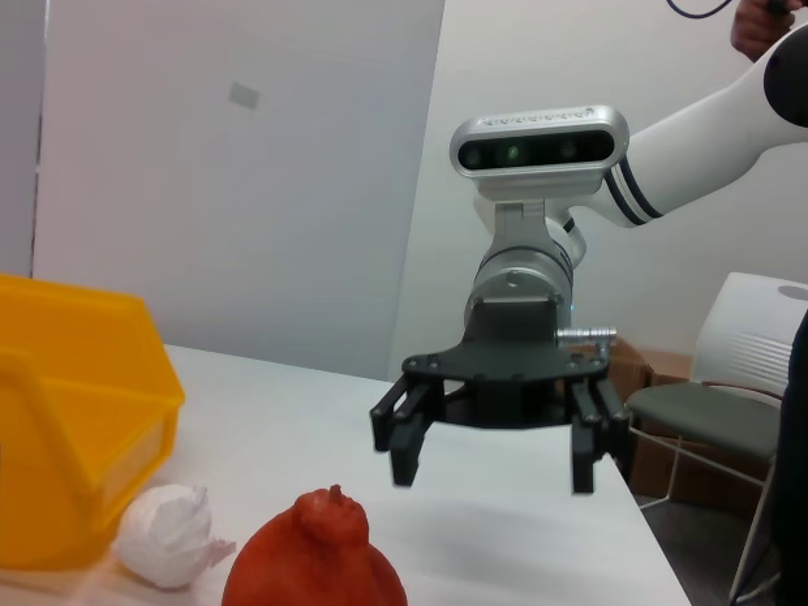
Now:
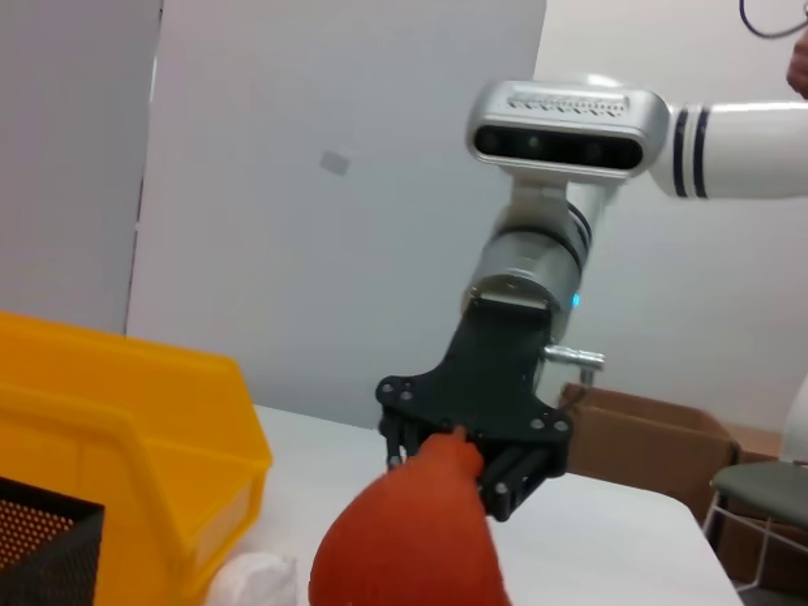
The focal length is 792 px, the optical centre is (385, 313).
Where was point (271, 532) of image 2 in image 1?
[187, 467]
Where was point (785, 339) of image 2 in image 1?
[695, 267]
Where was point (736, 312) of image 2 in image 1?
[650, 242]
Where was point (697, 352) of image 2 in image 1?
[614, 282]
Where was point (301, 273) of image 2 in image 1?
[214, 210]
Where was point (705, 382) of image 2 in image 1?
[621, 310]
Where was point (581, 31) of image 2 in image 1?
out of view
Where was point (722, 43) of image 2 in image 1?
out of view
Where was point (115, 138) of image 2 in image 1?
[7, 71]
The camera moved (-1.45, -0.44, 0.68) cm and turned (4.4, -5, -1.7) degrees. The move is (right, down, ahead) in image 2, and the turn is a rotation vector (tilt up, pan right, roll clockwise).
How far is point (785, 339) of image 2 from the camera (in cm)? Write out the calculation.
Same point in image 1: (695, 267)
Lens distortion: small
Without the rotation = (695, 267) rotated by (-4.4, 5, 1.7) degrees = (778, 338)
Shift in x = 778 − 785 = -7 px, too small to triangulate
Depth by eye ≈ 278.9 cm
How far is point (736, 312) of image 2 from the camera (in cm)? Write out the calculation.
Same point in image 1: (650, 242)
Lens distortion: small
Without the rotation = (650, 242) rotated by (-4.4, 5, 1.7) degrees = (729, 311)
Shift in x = 729 − 736 = -7 px, too small to triangulate
Depth by eye ≈ 276.9 cm
